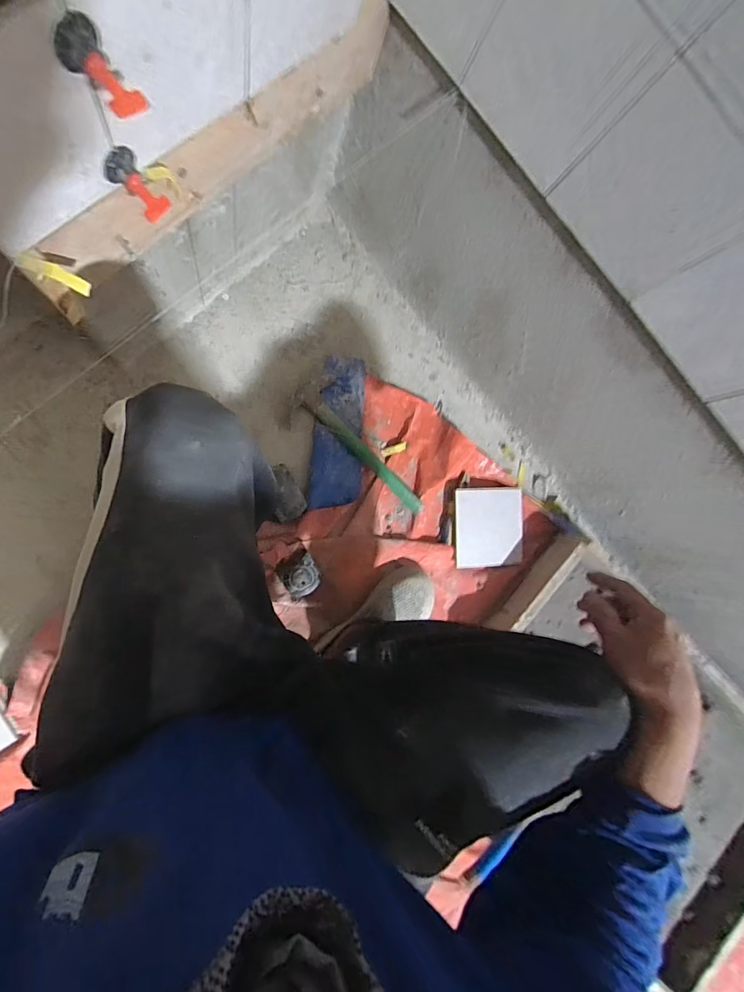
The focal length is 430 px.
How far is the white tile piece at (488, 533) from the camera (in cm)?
85.5
